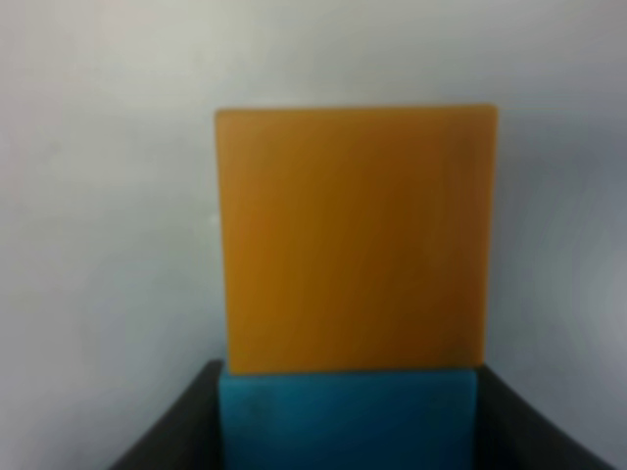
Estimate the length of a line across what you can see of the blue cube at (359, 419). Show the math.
True size ≈ 4.5 cm
Edges: (219, 419), (474, 419)
Size in the image = 474 - 219 = 255 px
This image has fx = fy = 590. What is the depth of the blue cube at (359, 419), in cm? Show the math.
Depth = focal length * true size / size in the image = 590 * 4.5 / 255 = 10.4 cm
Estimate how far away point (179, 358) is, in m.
0.125
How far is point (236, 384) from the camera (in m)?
0.102
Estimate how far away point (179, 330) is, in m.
0.124
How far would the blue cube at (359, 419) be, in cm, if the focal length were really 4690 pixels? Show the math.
Depth = focal length * true size / size in the image = 4690 * 4.5 / 255 = 82.8 cm
